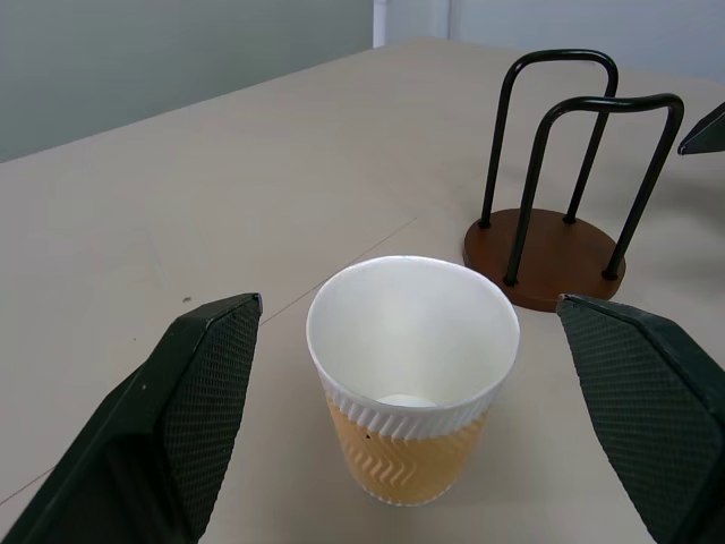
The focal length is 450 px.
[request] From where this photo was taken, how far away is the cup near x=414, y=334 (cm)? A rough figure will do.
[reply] 20 cm
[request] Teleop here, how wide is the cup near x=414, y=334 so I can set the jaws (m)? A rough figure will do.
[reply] 0.07 m
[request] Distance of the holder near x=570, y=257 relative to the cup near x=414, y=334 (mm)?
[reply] 158 mm
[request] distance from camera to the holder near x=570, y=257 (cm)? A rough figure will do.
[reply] 30 cm
